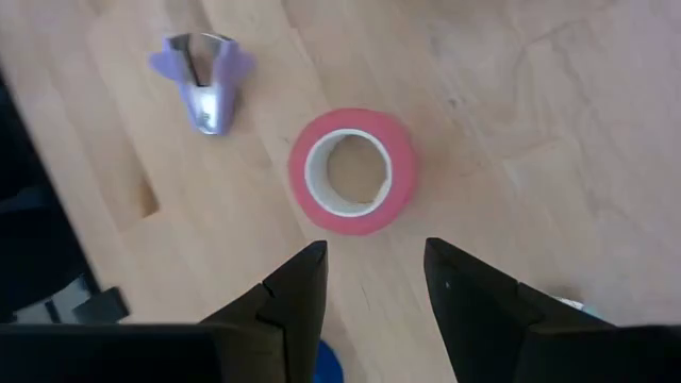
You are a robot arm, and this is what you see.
**How far back from the lens is point (306, 354)?
[a] 0.04 meters
[b] 0.08 meters**
[b]

**In the actual world, point (261, 68) is how far from point (306, 354)?
[a] 0.09 meters
[b] 0.17 meters**
[b]

**i need the depth for point (558, 99)
[a] 0.15 meters
[b] 0.32 meters**
[a]

**Is the distance from the camera to point (111, 51) greater than the distance to point (261, 68)?
[a] Yes
[b] No**
[a]

**How far away does point (111, 81) sit from the point where this was shot?
[a] 0.11 meters
[b] 0.23 meters**
[b]

